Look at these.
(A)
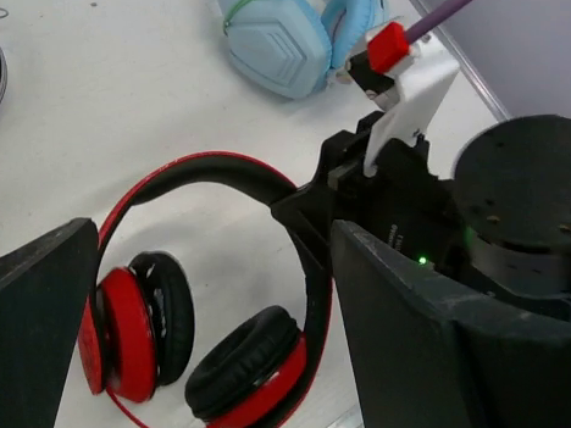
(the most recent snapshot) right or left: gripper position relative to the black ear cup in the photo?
right

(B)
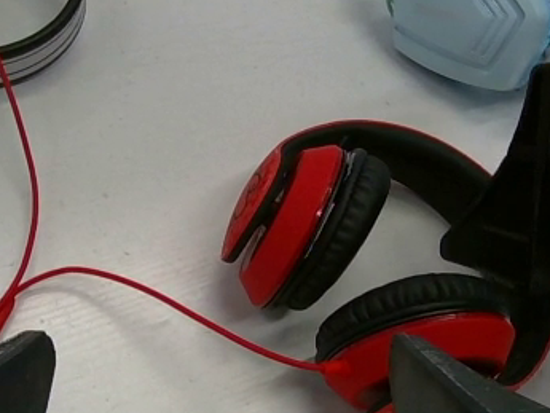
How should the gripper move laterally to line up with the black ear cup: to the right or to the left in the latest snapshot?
right

